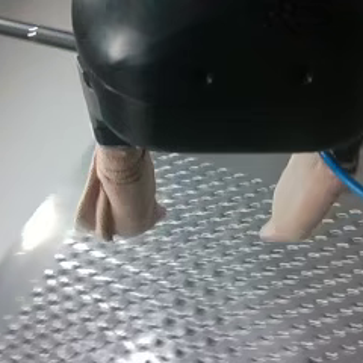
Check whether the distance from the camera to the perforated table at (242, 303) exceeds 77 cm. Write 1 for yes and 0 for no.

0

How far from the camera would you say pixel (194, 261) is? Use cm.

43.2 cm

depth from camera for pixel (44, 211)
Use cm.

50.0 cm

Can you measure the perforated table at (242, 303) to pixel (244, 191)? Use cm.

12.0 cm

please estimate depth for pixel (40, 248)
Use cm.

47.2 cm

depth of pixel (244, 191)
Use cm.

46.9 cm

